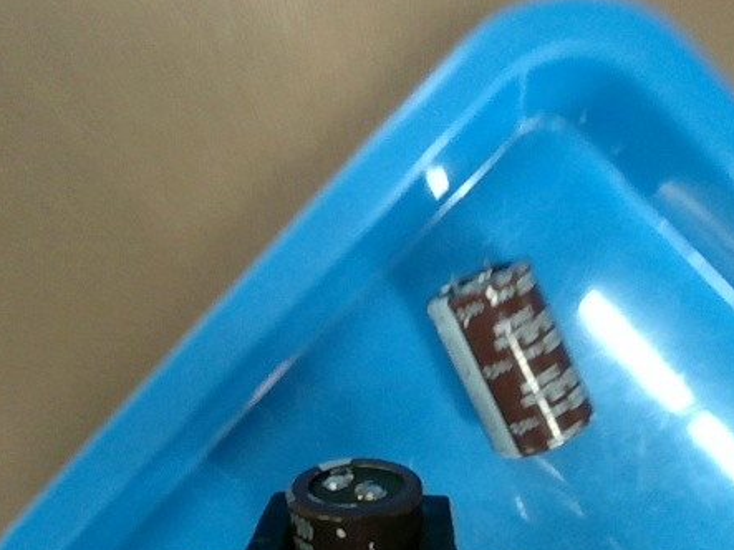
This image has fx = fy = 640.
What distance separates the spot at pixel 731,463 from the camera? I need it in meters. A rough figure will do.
Roughly 0.18 m.
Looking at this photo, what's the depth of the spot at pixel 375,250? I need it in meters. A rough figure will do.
Roughly 0.17 m.
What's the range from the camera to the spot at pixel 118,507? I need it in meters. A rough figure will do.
Roughly 0.17 m.
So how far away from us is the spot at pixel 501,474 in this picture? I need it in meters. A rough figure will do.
Roughly 0.19 m.
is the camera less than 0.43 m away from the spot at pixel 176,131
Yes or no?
Yes.
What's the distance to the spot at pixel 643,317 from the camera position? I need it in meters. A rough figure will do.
Roughly 0.18 m.
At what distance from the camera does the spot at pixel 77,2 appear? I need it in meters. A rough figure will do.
Roughly 0.19 m.
